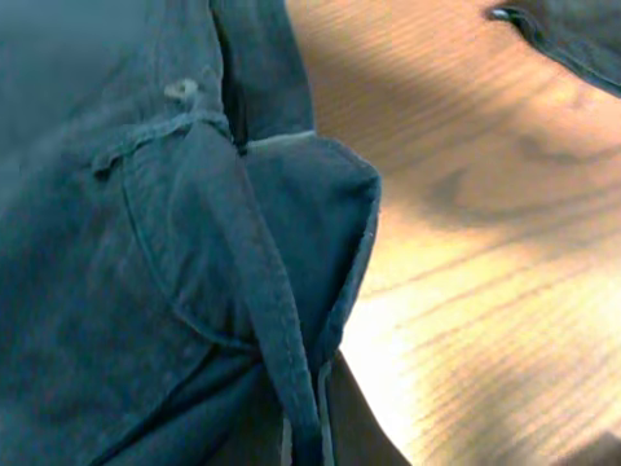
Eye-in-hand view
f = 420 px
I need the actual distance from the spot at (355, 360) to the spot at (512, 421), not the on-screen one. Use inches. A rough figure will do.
Approximately 4 in.
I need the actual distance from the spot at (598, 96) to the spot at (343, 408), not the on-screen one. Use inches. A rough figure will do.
Approximately 13 in.
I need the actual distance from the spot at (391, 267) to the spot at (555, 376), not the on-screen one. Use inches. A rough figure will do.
Approximately 5 in.
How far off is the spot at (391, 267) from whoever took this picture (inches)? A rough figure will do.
I'd estimate 10 in.
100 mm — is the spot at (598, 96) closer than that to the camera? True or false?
false
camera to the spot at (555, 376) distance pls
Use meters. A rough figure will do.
It's 0.26 m away.
